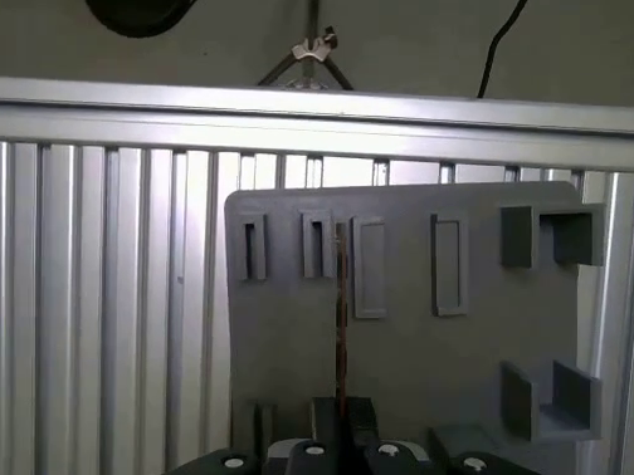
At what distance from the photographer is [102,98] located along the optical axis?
28.5 centimetres

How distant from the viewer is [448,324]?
293mm

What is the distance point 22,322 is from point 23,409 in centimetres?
5.3

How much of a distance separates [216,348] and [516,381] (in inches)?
6.81

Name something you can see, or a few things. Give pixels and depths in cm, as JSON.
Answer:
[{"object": "grey tray", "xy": [424, 358], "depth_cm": 29.3}, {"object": "ribbed metal table", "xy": [83, 332], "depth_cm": 28.9}]

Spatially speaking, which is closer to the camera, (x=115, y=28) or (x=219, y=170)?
(x=219, y=170)

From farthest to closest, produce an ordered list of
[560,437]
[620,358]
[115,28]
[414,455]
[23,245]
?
1. [115,28]
2. [620,358]
3. [23,245]
4. [560,437]
5. [414,455]

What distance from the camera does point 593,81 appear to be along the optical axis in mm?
1110

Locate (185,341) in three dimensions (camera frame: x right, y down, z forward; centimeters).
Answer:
(-7.9, 6.2, 29.2)

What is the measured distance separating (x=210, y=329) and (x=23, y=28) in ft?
3.528

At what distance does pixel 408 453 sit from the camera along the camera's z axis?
4.61 inches

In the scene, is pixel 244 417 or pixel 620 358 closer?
pixel 244 417

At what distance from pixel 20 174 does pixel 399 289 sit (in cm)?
23.1

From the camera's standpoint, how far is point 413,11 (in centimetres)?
108.1

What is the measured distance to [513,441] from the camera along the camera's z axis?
0.296 m

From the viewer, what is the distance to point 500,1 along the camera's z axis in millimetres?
1089

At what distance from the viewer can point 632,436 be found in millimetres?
308

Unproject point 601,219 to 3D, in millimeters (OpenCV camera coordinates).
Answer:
(146, -9, 260)
